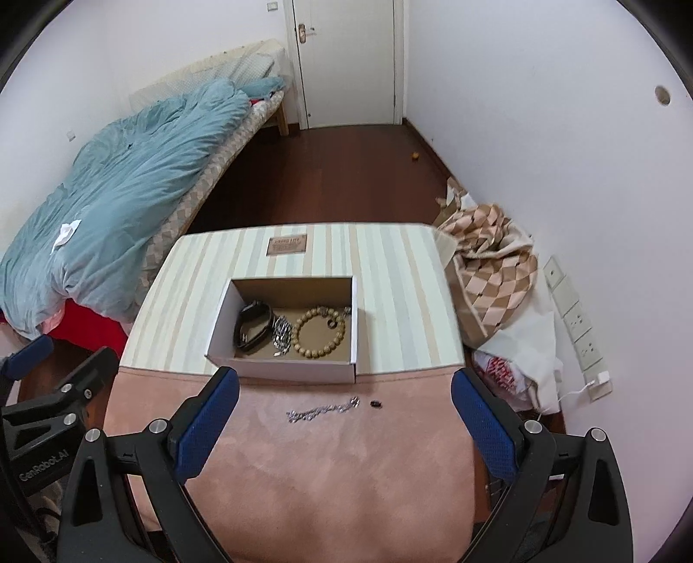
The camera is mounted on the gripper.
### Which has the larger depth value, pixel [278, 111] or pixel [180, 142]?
Pixel [278, 111].

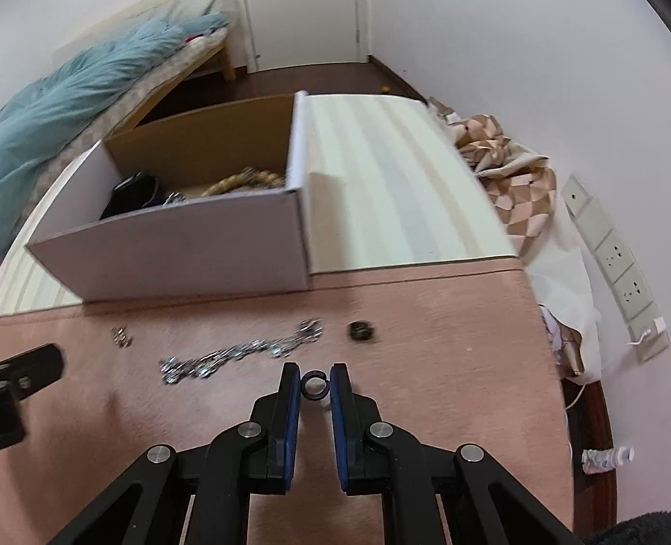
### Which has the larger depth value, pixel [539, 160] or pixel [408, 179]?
Pixel [539, 160].

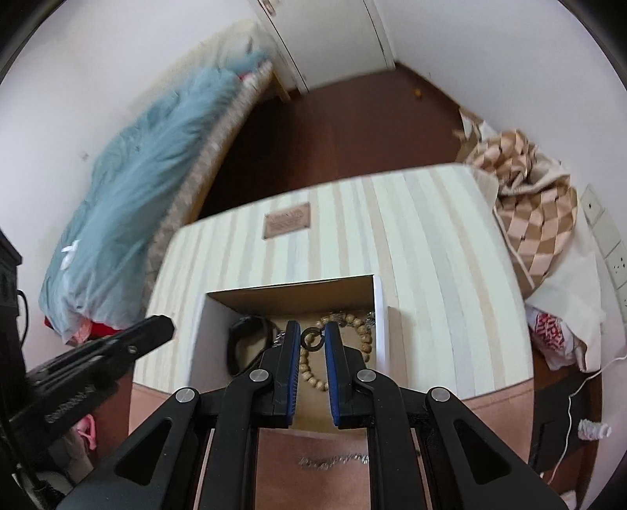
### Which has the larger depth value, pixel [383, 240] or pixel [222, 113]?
Pixel [222, 113].

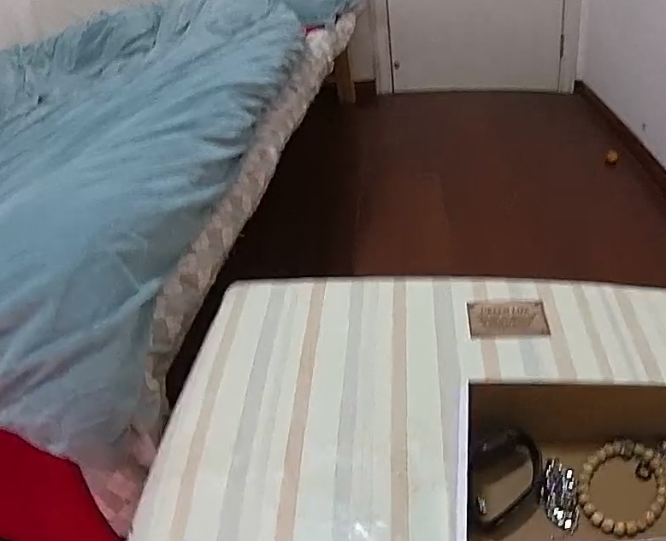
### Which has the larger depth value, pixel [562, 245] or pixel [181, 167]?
Pixel [562, 245].

